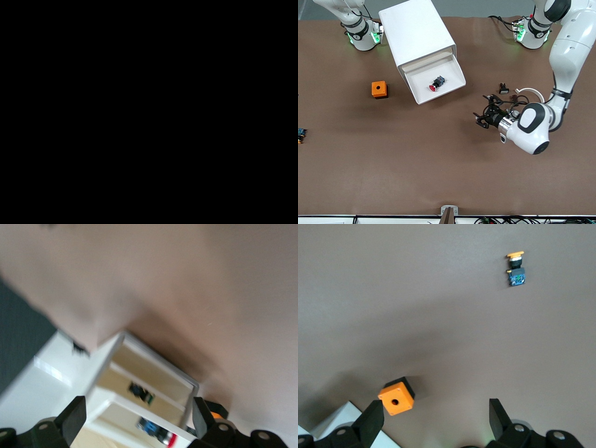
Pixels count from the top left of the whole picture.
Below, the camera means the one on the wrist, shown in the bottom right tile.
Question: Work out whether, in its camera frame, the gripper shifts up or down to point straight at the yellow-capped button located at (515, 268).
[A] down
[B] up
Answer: B

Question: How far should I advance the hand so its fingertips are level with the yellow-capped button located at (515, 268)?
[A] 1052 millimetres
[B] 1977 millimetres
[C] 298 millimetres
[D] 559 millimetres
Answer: C

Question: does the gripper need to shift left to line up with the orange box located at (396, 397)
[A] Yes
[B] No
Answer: A

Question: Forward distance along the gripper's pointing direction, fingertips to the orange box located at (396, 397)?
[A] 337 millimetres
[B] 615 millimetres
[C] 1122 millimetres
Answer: A

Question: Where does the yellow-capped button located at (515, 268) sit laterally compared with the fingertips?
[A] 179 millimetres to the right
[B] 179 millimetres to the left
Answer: A

